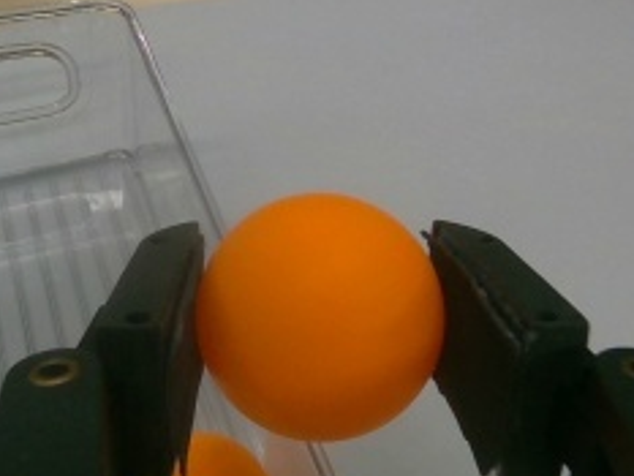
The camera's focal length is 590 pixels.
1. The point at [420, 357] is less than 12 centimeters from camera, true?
yep
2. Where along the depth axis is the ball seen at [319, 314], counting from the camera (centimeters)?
approximately 7.5 centimeters
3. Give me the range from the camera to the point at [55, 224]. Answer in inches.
approximately 8.9 inches
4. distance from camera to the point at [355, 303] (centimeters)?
approximately 7.5 centimeters
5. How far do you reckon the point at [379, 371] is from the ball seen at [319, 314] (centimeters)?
approximately 1.2 centimeters
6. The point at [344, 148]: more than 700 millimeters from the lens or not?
nope
